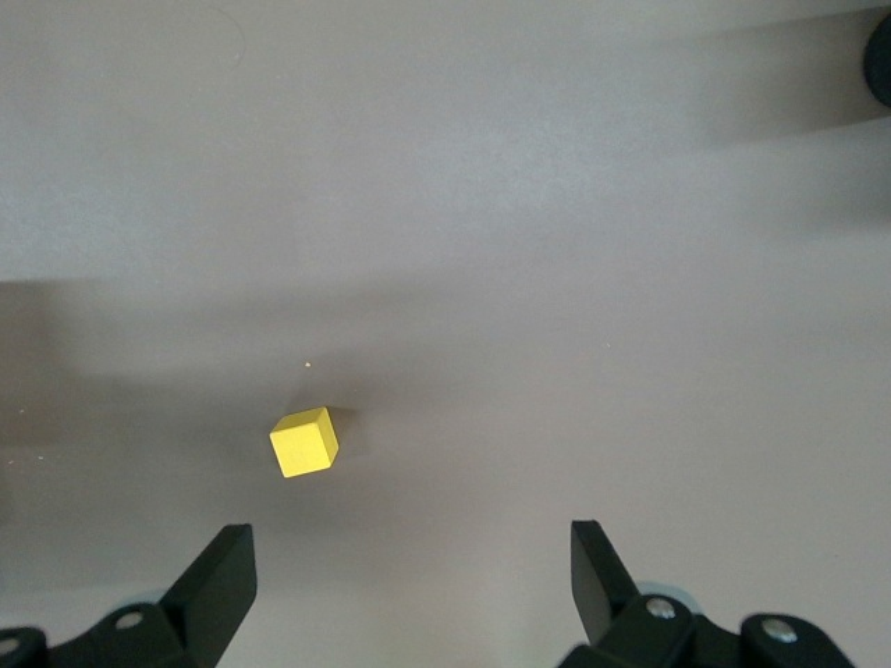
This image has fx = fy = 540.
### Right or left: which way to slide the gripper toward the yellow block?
left

